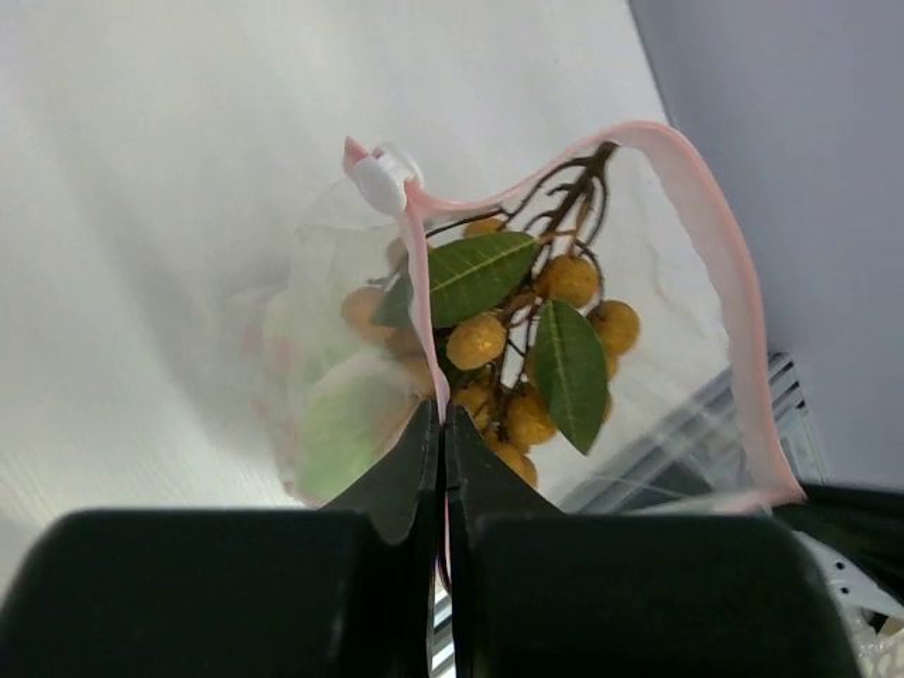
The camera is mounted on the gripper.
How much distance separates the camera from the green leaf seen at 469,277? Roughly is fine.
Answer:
19 centimetres
